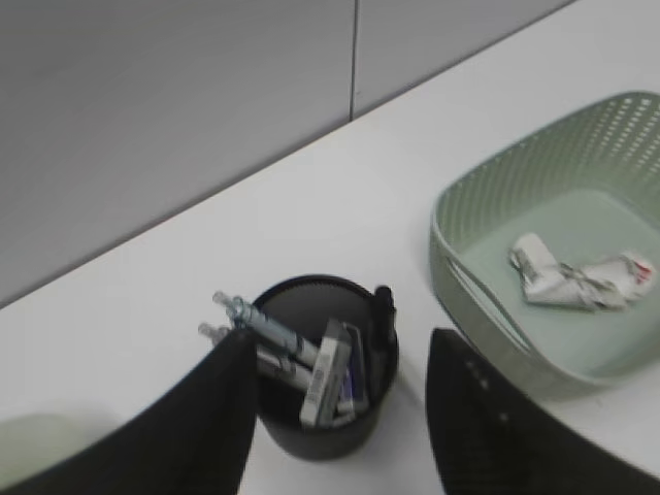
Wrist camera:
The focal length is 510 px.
1. What's the difference between how far the spot at (578, 279) is and how far the spot at pixel (375, 355) is from the camera in inches?
4.2 inches
2. Distance from the pen holder at (318, 444) to the spot at pixel (278, 339) in inches?
2.1 inches
3. Camera distance of the spot at pixel (85, 285) in inches?
14.3 inches
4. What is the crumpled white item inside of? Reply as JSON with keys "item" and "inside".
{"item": "crumpled white item", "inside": "pale green bin"}
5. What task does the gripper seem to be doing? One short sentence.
It seems to be reaching toward a cup of pens or similar sticks, maybe to pick one out or put one in.
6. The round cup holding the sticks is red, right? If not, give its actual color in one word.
Black
7. Find the distance between the pen holder at (318, 444) and the camera. (in inches)
9.5 inches
